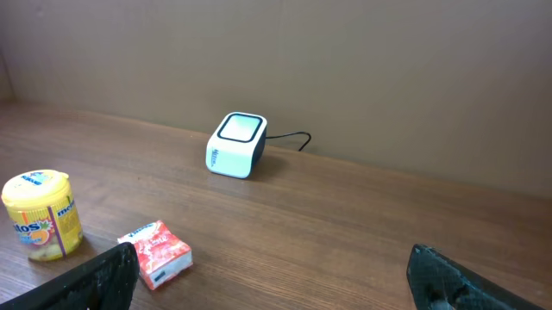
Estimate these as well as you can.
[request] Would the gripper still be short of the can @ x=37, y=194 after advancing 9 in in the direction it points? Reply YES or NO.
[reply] NO
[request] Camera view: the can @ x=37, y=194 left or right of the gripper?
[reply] left
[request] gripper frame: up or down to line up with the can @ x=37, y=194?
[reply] down
